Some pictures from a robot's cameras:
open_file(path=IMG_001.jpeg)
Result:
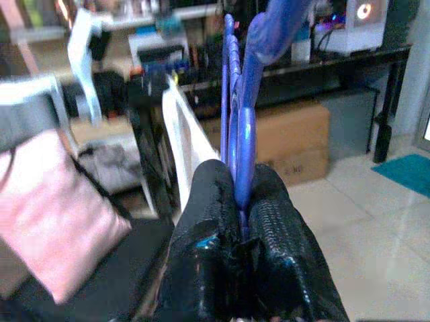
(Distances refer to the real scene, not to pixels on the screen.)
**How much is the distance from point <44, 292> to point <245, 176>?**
Roughly 34.3 inches.

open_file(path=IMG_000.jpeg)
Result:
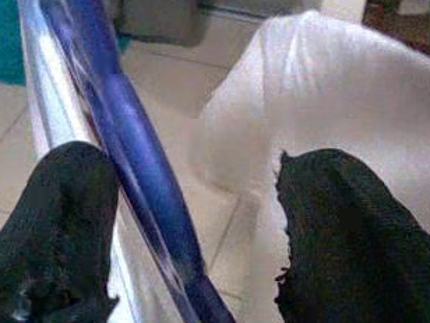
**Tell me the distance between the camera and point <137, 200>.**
Close to 3.9 inches.

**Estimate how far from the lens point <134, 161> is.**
I'd estimate 3.9 inches.

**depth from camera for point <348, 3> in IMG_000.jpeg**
30.3 inches or so.

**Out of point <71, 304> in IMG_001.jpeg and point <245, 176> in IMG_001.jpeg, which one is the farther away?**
It's point <71, 304> in IMG_001.jpeg.

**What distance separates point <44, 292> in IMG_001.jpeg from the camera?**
Roughly 28.3 inches from the viewpoint.

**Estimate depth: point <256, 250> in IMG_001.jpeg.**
It's about 2.4 inches away.

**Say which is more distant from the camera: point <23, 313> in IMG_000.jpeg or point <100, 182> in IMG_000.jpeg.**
Point <100, 182> in IMG_000.jpeg, by depth.

